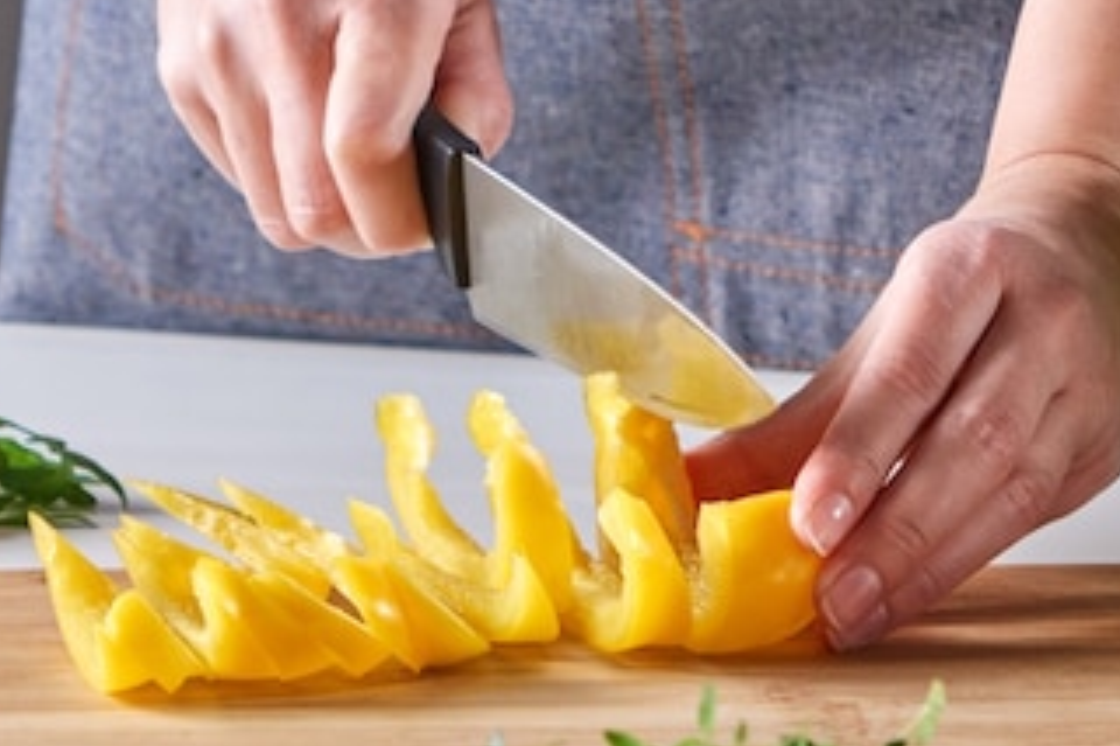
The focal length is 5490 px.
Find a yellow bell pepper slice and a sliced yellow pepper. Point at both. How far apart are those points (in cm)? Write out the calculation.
Yellow bell pepper slice: pixel (523, 502), depth ~ 132.1 cm
Sliced yellow pepper: pixel (435, 565), depth ~ 132.3 cm
Offset in the image plane ~ 2.6 cm
Depth offset = 132.3 - 132.1 = 0.2 cm
Distance = sqrt(offset in the image plane**2 + depth offset**2) = sqrt(2.6**2 + 0.2**2) = 2.6 cm
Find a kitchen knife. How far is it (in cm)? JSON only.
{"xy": [572, 288], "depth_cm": 142.4}
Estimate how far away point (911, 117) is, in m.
1.888
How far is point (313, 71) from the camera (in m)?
1.497
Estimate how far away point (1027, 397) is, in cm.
138.6
